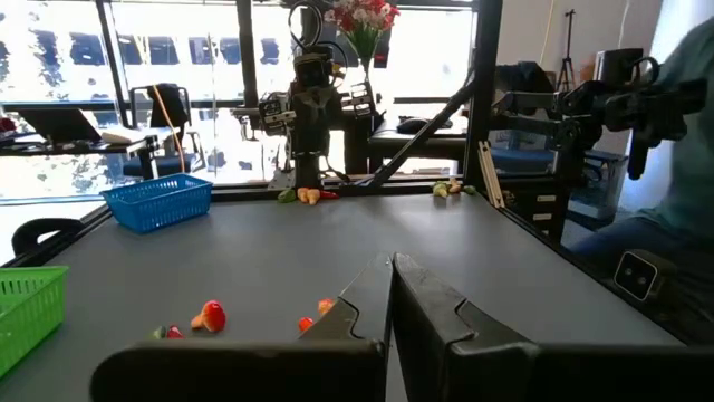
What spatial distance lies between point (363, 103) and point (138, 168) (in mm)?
2361

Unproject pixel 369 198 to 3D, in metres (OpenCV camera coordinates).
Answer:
(0.019, -0.013, 0.742)

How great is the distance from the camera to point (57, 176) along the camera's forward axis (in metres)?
3.093

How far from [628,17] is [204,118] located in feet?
11.152

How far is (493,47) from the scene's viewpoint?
0.700 m

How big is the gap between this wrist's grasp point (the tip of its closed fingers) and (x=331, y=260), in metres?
0.393

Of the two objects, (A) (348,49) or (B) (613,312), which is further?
(A) (348,49)

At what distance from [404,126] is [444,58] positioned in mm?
2371

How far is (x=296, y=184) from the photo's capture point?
2.449 ft

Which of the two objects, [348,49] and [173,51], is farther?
[173,51]

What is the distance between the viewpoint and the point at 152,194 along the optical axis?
674 millimetres

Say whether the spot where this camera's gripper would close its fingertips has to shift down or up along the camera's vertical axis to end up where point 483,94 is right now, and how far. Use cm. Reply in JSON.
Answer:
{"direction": "up", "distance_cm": 24.3}

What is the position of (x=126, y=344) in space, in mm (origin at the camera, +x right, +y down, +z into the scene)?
(-223, 133, 341)

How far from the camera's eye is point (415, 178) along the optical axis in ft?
2.697

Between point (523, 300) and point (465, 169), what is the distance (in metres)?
0.427

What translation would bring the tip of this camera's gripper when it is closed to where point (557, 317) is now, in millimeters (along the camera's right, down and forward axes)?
(196, 99, 267)

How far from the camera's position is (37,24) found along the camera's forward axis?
2.703m

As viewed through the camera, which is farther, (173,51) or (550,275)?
(173,51)

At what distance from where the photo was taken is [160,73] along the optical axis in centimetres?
297.4

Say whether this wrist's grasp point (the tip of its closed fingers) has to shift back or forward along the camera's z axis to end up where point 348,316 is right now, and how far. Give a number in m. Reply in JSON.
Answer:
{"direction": "back", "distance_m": 0.044}

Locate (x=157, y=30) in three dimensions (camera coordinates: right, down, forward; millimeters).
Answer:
(-1637, -1405, 2892)

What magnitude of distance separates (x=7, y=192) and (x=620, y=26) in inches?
200.97

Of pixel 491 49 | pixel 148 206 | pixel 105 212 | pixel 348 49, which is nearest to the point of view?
pixel 148 206

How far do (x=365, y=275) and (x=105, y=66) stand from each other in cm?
364.9

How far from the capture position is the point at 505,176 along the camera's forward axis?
0.822m

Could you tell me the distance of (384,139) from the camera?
107.8 cm

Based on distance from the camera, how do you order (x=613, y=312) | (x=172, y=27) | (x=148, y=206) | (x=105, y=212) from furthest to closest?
(x=172, y=27)
(x=105, y=212)
(x=148, y=206)
(x=613, y=312)
